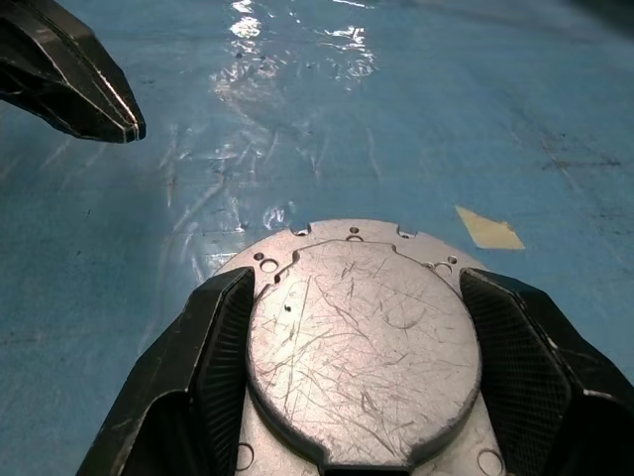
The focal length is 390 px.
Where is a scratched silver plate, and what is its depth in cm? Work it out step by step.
Location: (364, 352)
Endpoints: (249, 362), (476, 342)
Size in pixels = √((476 − 249)² + (362 − 342)²) = 228 px
Physical size ≈ 5.0 cm
Depth = focal length × physical size ÷ size in pixels = 390 × 5.0 ÷ 228 = 8.6 cm
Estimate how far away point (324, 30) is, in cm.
33.3
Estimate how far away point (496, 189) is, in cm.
21.5
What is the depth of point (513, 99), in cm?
28.9
